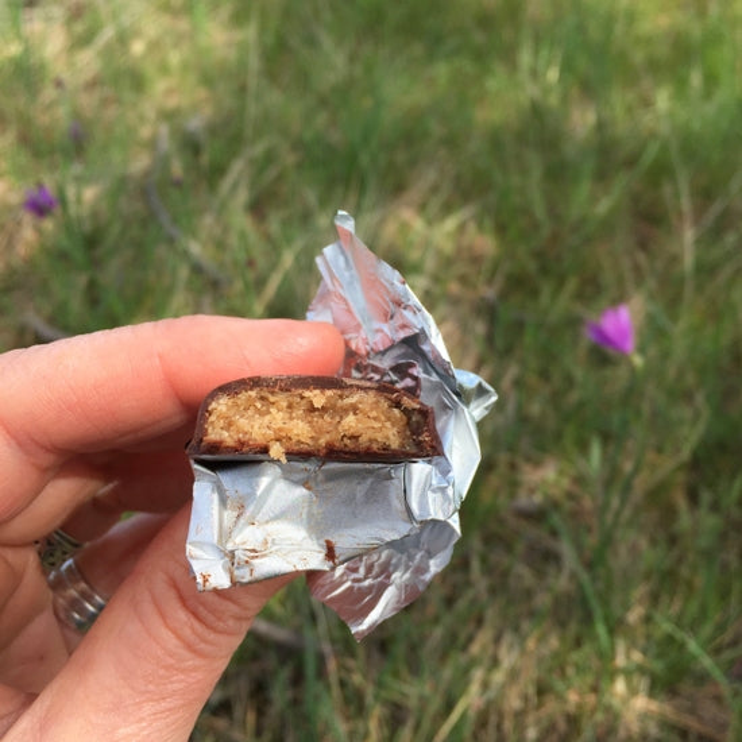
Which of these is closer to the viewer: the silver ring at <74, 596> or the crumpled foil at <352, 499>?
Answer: The crumpled foil
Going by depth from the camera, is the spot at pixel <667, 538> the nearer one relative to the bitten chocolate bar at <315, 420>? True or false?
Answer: False
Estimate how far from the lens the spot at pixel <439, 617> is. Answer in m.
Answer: 0.218 m
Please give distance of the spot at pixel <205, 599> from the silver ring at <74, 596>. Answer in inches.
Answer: 2.0 in
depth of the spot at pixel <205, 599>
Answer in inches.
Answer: 6.6 in
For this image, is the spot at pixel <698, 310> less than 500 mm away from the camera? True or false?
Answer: True
